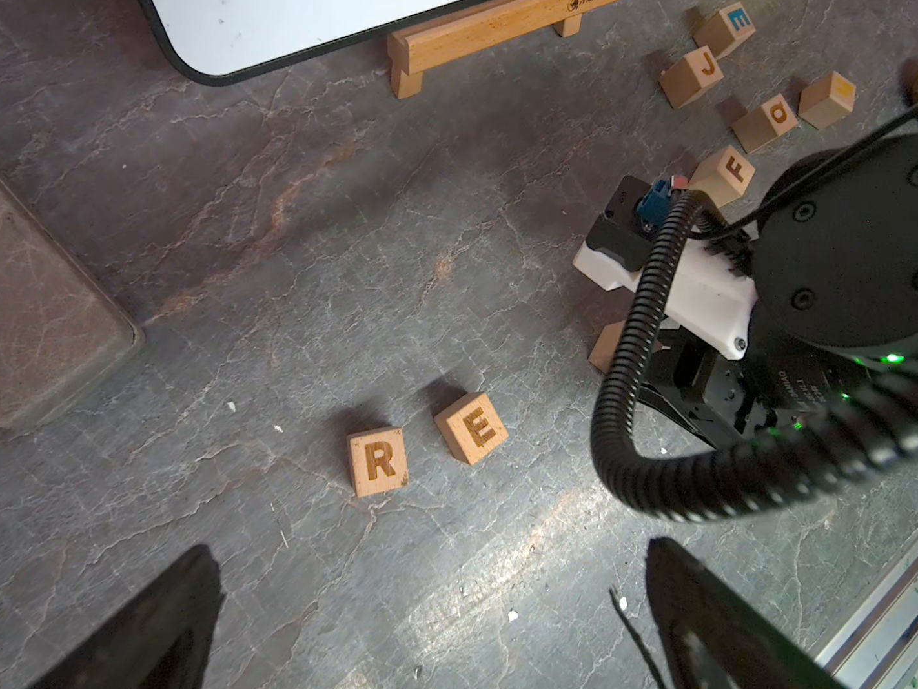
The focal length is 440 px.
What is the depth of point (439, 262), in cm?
30.0
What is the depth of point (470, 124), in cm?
32.5
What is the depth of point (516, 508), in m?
0.285
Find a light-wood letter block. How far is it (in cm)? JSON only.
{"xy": [469, 423], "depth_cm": 25.6}
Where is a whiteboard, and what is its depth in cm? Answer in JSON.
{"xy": [254, 0], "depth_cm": 21.4}
